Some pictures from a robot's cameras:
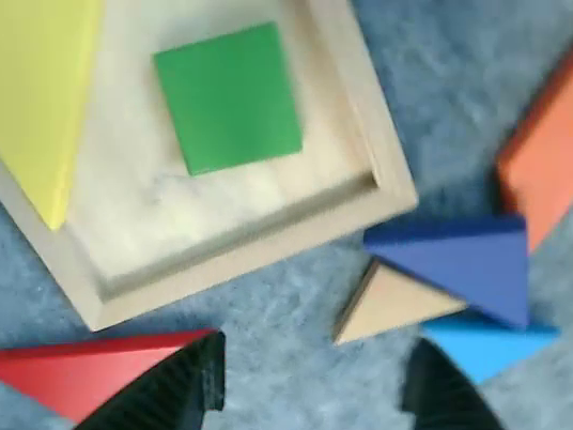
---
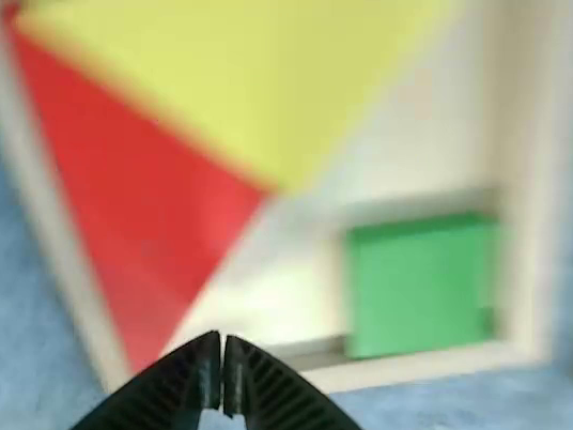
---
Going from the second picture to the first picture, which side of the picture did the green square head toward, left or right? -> Left
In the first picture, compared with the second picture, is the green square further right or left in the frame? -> Left
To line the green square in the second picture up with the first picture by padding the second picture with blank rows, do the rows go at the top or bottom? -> Bottom
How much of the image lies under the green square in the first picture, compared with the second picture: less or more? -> More
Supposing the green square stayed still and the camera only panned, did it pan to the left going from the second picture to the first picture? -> No
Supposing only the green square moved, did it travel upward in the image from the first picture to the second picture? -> No
